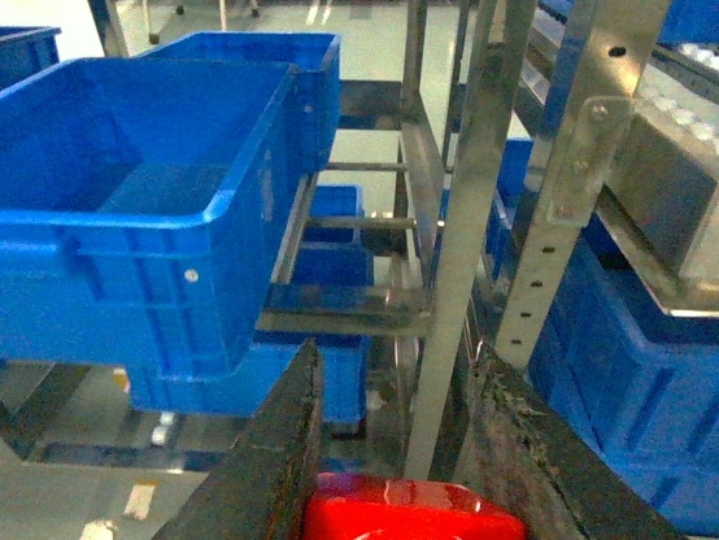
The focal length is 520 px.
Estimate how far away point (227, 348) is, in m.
0.435
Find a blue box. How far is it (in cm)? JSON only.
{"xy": [312, 52], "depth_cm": 110.1}
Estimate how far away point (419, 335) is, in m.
0.571
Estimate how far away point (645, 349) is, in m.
0.492
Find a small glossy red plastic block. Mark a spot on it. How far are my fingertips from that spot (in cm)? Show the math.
Where the fingertips would meet: at (394, 358), depth ≈ 10.1 cm
Small glossy red plastic block: at (349, 506), depth ≈ 7.5 cm
Ahead = object depth - fingertip depth = 7.5 - 10.1 = -2.6 cm
Right of the fingertips ≈ -0.9 cm
Down from the fingertips ≈ 1.6 cm
Straight-line distance = √(ahead² + right² + down²) = √((-2.6)² + (-0.9)² + 1.6²) = 3.2 cm
